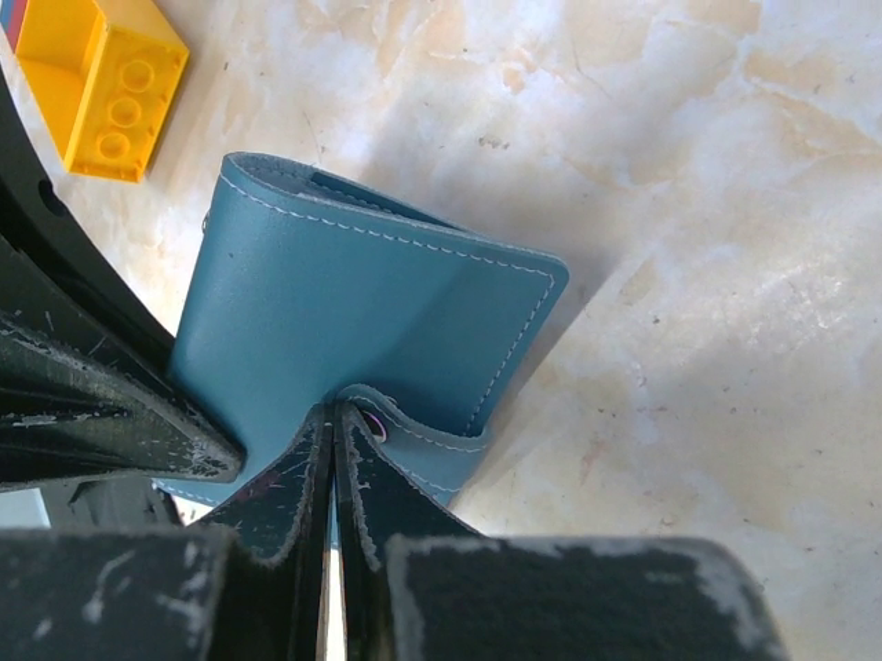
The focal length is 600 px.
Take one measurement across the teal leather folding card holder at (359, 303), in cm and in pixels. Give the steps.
Real span ≈ 7.7 cm
Edge pixels: (185, 311), (491, 413)
Apparent span = √((491 - 185)² + (413 - 311)²) = 323 px
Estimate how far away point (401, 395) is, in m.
0.142
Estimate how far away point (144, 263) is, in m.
0.275
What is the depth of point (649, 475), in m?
0.127
